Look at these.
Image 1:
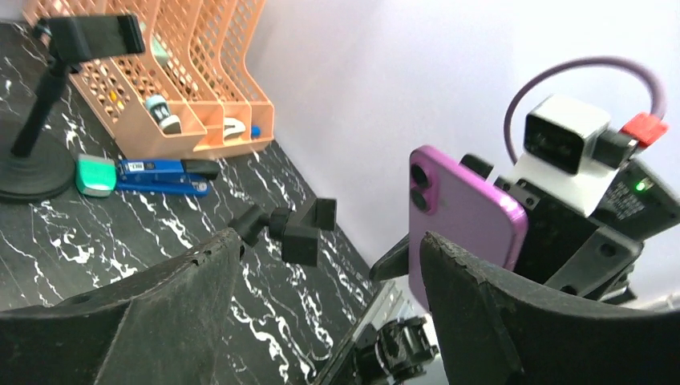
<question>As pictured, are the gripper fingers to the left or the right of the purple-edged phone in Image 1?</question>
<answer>left</answer>
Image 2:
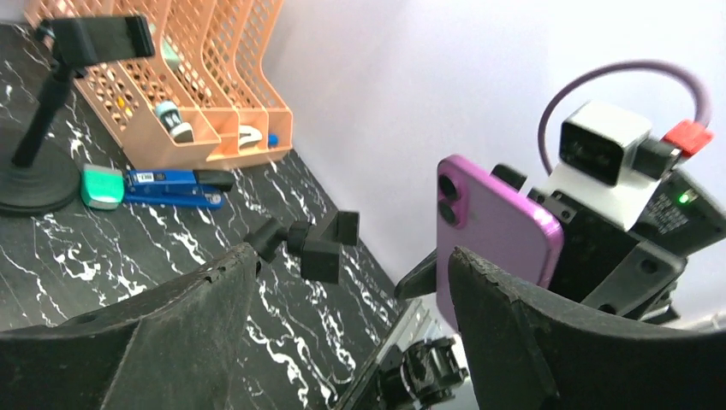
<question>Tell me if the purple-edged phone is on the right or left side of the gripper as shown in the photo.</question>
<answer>right</answer>
